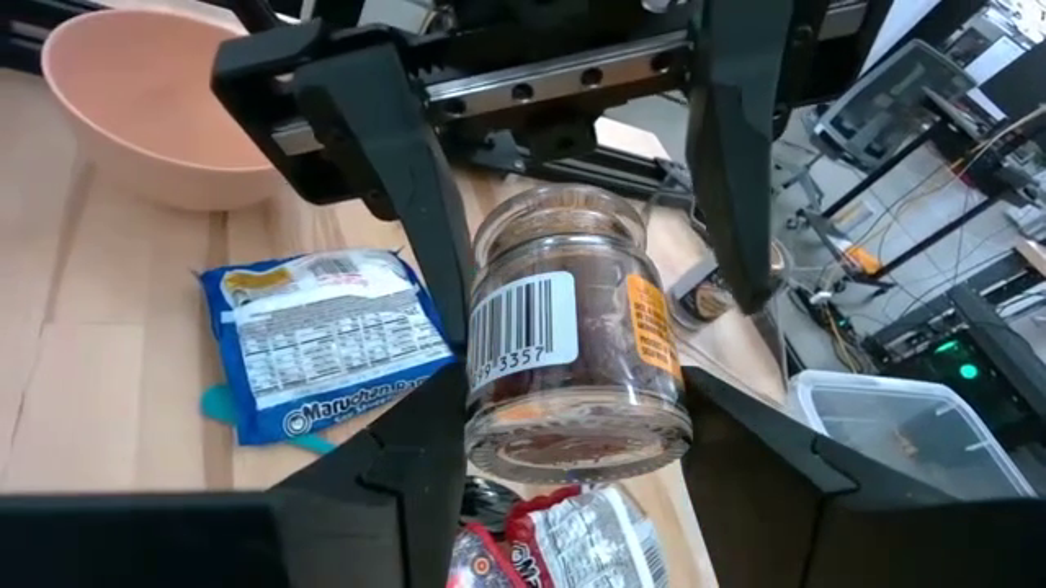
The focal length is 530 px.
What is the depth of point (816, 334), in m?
2.786
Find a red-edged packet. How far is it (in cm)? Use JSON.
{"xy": [481, 565], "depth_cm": 27.4}
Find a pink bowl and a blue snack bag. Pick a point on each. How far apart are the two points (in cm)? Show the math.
Pink bowl: pixel (128, 57), depth ≈ 34.3 cm
Blue snack bag: pixel (324, 319), depth ≈ 31.8 cm
Difference in the image plane ≈ 21.8 cm
Depth difference = 34.3 − 31.8 = 2.5 cm
Distance = √(difference in the image plane² + depth difference²) = √(21.8² + 2.5²) = 21.9 cm
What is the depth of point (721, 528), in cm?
8.3
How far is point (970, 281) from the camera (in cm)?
259.5
